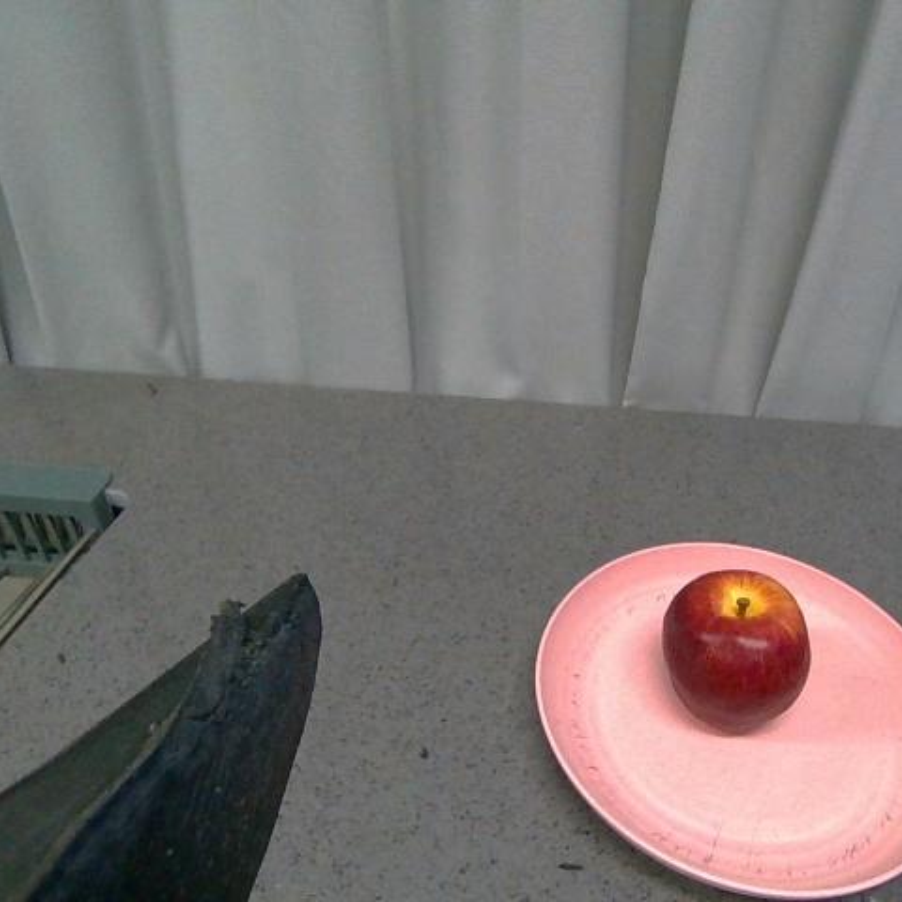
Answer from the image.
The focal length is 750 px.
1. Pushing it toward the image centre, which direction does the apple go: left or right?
left
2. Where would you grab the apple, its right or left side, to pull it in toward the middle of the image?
left
